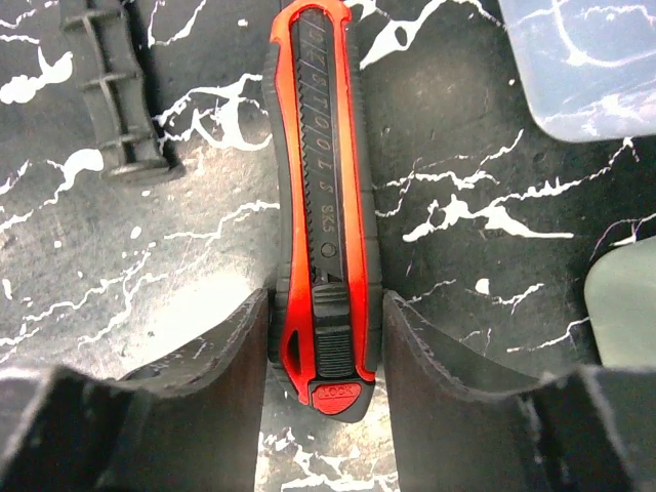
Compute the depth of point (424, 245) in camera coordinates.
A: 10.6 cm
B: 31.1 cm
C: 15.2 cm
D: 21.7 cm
C
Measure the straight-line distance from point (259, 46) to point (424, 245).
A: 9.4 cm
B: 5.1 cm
A
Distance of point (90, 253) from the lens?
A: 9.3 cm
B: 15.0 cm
B
